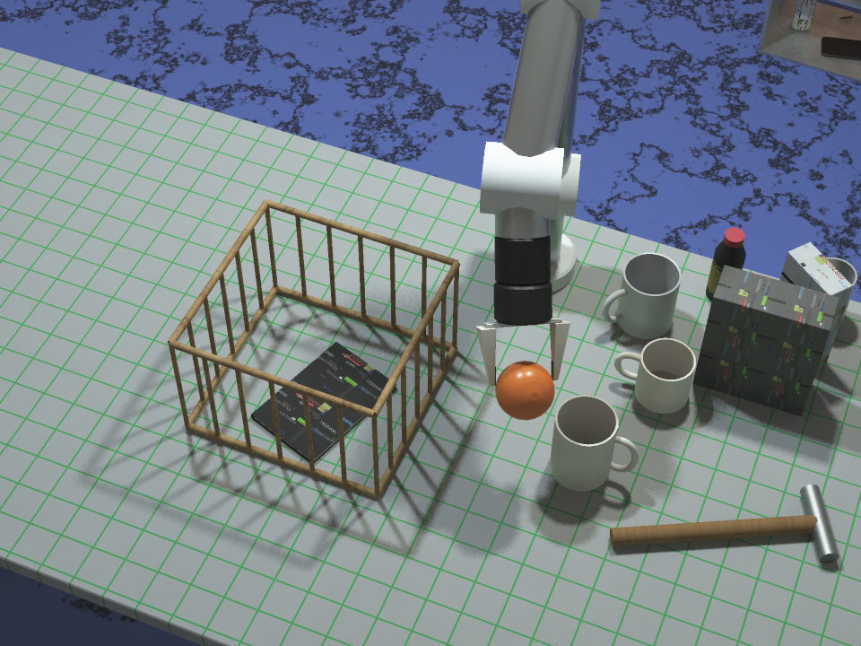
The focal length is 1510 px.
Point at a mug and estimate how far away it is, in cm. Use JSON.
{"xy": [587, 428], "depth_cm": 213.5}
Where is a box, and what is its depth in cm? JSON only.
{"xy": [764, 339], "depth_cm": 210.3}
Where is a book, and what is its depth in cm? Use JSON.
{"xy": [330, 379], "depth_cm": 222.1}
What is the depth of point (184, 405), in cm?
212.8
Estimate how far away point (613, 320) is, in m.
2.271
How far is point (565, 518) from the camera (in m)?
2.083
